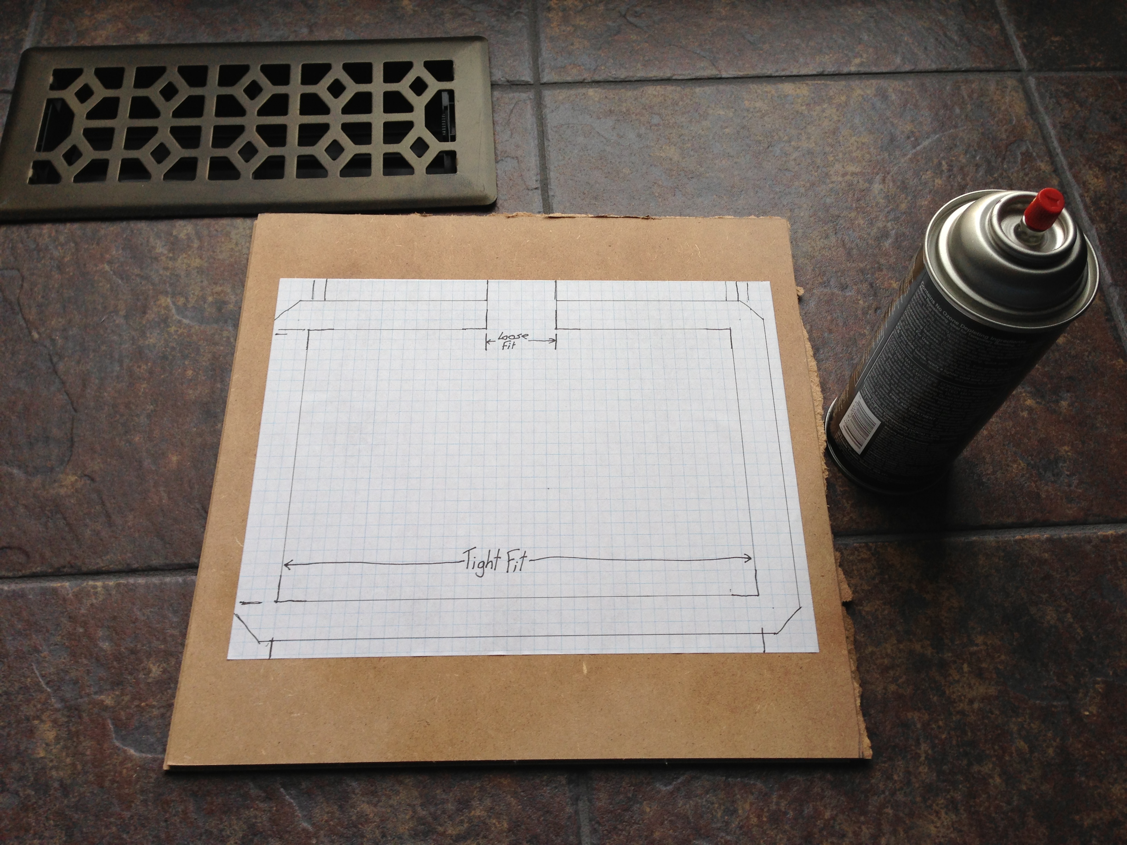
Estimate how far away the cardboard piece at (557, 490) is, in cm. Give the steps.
Edges: (168, 736), (867, 736)
Physical size: about 36.5 cm
Apparent size = 867 - 168 = 699 px
Focal length: about 1070 px
Depth = focal length * physical size / apparent size = 1070 * 36.5 / 699 = 55.9 cm
